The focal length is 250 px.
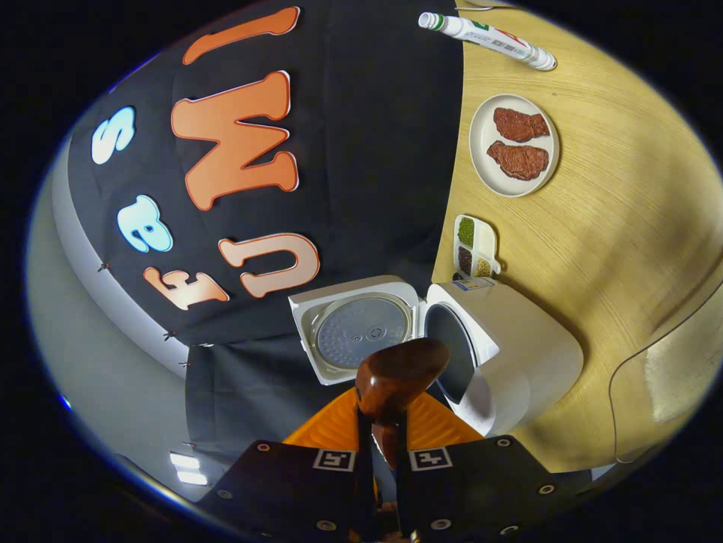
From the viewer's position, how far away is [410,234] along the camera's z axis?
76.3 cm

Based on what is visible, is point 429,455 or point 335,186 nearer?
point 429,455

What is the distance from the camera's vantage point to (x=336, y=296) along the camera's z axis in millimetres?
375

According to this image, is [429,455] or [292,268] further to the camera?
[292,268]

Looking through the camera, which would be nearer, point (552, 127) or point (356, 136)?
point (552, 127)

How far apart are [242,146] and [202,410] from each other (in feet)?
4.466

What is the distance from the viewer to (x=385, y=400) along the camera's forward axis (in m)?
0.088

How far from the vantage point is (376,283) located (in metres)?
0.398

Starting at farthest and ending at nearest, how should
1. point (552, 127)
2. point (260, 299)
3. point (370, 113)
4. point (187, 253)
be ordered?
1. point (260, 299)
2. point (187, 253)
3. point (370, 113)
4. point (552, 127)

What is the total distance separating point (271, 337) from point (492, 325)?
80.5 centimetres

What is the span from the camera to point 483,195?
43.9 cm

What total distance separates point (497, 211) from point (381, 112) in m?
0.362

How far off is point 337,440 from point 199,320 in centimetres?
93.5

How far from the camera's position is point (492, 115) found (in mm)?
293

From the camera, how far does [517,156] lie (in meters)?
0.281

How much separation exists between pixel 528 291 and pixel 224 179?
28.71 inches

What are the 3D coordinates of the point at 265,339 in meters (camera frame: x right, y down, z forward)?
(-0.373, 0.293, 0.841)

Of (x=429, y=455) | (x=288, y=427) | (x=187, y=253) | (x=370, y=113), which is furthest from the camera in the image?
(x=288, y=427)

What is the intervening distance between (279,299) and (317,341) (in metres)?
0.442

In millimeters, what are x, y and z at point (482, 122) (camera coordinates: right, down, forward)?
(218, -321, 326)

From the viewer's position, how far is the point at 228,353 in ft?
2.705

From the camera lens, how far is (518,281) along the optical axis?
380 millimetres

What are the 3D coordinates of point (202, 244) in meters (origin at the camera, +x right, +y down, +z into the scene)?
(-0.489, -0.094, 0.615)
